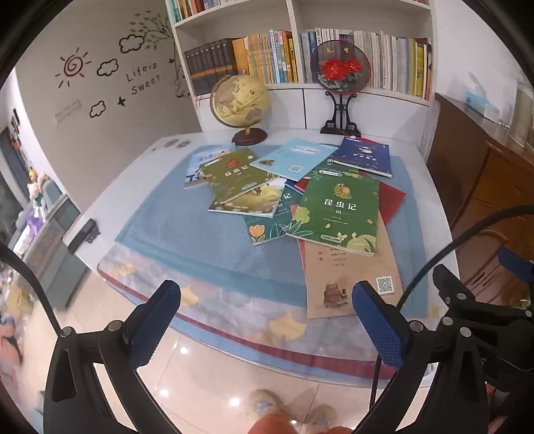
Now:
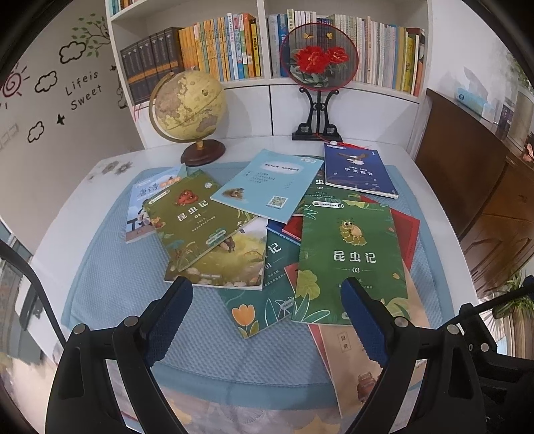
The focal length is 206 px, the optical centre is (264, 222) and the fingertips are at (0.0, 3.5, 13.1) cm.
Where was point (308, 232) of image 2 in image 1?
[310, 186]
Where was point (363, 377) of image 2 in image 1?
[330, 286]
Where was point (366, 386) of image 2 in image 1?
[331, 294]
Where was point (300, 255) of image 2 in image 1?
[301, 199]
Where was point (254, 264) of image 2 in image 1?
[271, 202]
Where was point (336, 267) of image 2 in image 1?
[324, 208]
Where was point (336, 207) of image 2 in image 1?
[335, 175]
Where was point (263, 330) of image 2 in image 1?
[267, 240]
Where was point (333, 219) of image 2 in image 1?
[331, 181]
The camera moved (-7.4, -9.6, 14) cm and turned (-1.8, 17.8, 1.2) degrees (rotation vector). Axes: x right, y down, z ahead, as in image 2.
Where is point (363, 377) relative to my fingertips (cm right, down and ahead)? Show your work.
In image 1: (330, 286)
Lens distortion: too large to triangulate
Depth ≈ 17.8 cm
Right of the camera ≈ 12.3 cm
Down from the camera ≈ 19.1 cm
Offset = (right, down, depth) - fingertips = (12.3, 19.1, 17.8) - (0.0, 3.5, 13.1) = (12.3, 15.6, 4.7) cm
Between the fingers? no
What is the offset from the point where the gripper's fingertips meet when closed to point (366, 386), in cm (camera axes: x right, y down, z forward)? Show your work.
In image 1: (331, 294)
Lens distortion: too large to triangulate
Depth ≈ 17.0 cm
Right of the camera ≈ 12.6 cm
Down from the camera ≈ 20.2 cm
Offset = (right, down, depth) - fingertips = (12.6, 20.2, 17.0) - (0.0, 3.5, 13.1) = (12.6, 16.7, 3.9) cm
Between the fingers? no
